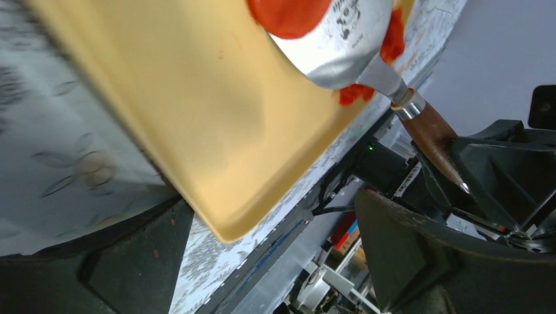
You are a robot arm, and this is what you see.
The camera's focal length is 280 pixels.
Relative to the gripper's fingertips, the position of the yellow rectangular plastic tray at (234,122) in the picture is higher.
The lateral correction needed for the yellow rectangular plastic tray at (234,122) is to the left.
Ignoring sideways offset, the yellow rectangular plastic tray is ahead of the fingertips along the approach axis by 24 mm.
